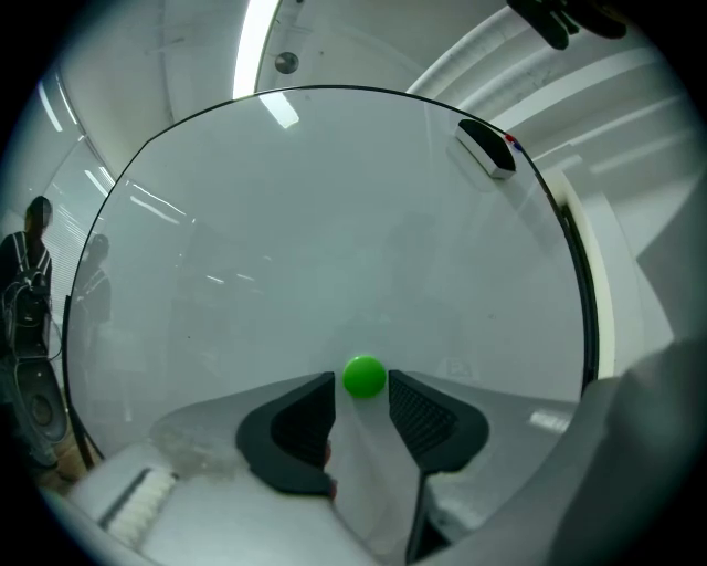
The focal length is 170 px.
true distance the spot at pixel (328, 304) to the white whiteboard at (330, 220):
0.07m
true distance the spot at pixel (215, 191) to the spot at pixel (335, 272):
0.18m
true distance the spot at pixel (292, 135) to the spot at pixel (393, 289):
0.24m
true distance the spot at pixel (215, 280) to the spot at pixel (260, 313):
0.06m
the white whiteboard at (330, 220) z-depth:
0.14m
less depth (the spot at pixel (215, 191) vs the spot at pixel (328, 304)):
the spot at pixel (328, 304)
